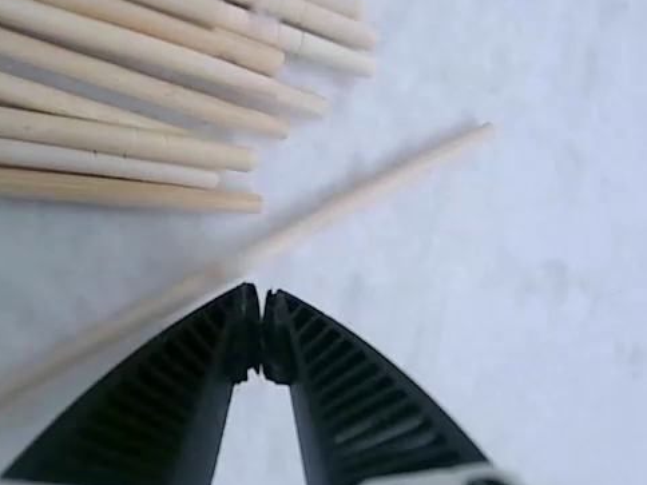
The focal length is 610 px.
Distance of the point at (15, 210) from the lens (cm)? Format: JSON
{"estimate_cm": 15.0}

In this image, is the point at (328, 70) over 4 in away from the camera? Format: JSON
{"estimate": true}

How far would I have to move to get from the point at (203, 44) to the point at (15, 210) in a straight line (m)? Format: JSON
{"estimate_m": 0.066}

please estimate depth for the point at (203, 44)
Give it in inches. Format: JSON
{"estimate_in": 6.5}

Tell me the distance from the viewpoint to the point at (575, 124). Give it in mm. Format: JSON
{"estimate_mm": 219}

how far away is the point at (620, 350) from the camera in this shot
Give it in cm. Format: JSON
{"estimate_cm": 22.8}

